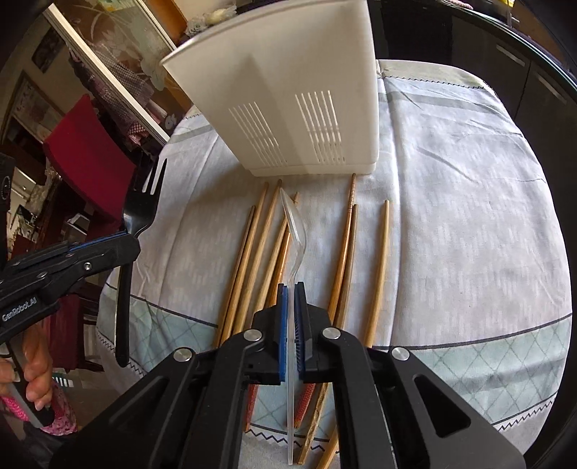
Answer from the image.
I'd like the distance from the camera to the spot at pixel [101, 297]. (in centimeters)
Approximately 26.2 centimetres.
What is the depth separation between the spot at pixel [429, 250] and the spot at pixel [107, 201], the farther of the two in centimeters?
Approximately 60.5 centimetres.
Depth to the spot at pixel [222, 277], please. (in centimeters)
Approximately 20.2 centimetres.
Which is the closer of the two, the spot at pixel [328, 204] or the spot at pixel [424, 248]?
The spot at pixel [424, 248].
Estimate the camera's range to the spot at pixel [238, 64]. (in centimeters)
Approximately 10.4 centimetres.
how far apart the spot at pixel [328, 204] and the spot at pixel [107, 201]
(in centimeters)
Approximately 102.5 centimetres.
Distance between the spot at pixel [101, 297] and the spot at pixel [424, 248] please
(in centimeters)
Approximately 43.7 centimetres.
